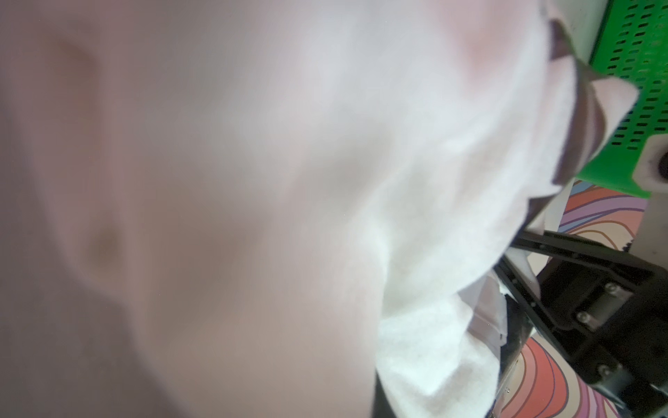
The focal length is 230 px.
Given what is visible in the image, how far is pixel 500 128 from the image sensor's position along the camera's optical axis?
6.1 cm

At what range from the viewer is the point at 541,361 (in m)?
0.565

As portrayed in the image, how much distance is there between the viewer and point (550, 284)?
156mm

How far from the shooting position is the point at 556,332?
5.88 inches

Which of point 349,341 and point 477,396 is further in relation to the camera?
point 477,396

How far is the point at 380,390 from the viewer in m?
0.068

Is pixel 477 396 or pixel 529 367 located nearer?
pixel 477 396

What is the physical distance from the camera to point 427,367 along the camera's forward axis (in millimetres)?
117

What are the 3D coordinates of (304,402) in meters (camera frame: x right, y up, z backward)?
(-0.008, -0.050, -0.064)

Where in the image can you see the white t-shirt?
[433,181]

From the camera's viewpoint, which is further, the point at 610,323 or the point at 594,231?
the point at 594,231

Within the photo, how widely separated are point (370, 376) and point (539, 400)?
81.2cm

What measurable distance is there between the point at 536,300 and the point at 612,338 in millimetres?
36

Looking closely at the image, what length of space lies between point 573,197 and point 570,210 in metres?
0.027

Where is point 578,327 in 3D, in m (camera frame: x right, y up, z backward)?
(0.146, -0.069, -0.141)

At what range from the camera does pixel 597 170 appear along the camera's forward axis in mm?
268

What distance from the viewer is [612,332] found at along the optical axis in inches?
5.24

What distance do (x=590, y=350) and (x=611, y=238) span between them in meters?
0.512
